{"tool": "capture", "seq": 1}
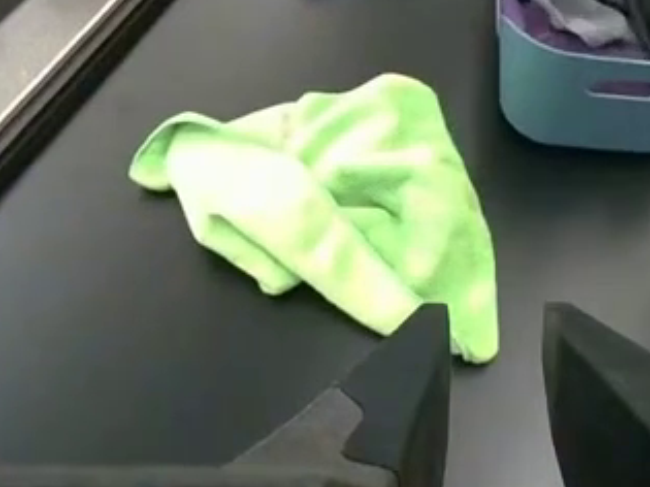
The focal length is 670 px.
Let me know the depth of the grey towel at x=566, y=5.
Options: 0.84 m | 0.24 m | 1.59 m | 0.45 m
0.45 m

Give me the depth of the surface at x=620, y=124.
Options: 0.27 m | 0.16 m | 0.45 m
0.45 m

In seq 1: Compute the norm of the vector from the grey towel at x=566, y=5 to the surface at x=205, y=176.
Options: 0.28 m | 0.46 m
0.28 m

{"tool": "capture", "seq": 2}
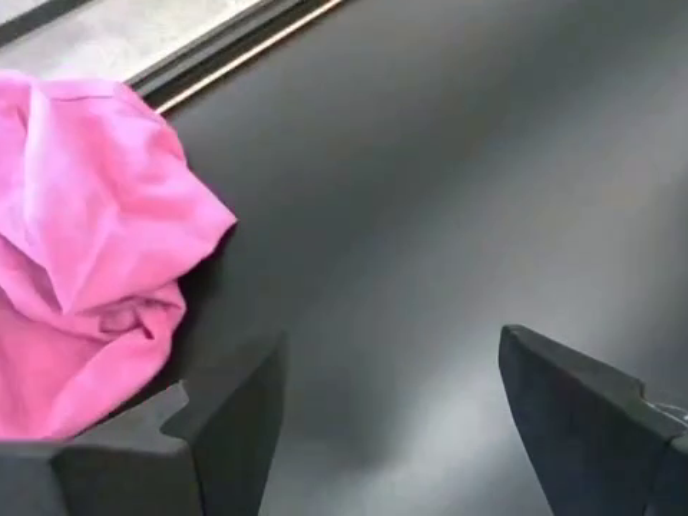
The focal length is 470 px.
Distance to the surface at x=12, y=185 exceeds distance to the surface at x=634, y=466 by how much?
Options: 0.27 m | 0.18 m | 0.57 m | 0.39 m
0.18 m

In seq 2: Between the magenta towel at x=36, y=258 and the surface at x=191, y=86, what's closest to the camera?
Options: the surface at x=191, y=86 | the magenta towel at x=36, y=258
the magenta towel at x=36, y=258

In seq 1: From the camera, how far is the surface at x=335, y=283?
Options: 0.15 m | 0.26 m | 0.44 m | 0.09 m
0.44 m

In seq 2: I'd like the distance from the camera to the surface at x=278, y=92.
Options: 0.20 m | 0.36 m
0.36 m

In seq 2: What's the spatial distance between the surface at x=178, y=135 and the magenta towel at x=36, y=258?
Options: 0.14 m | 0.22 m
0.14 m

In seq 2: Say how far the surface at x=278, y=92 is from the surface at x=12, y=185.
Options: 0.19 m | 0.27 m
0.19 m

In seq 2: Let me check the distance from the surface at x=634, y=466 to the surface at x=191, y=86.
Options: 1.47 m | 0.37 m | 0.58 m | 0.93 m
0.37 m

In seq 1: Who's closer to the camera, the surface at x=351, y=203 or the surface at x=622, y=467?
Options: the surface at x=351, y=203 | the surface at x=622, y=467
the surface at x=622, y=467

